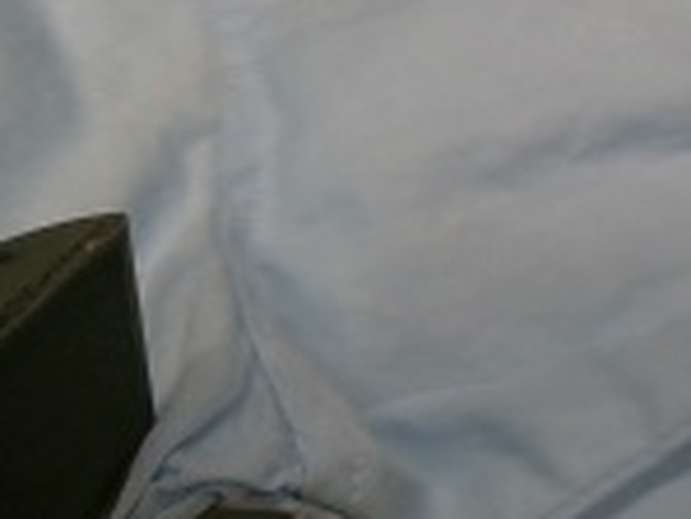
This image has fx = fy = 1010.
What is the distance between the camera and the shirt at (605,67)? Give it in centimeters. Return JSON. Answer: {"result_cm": 14.8}
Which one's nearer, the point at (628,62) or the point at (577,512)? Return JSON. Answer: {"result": "point at (577,512)"}
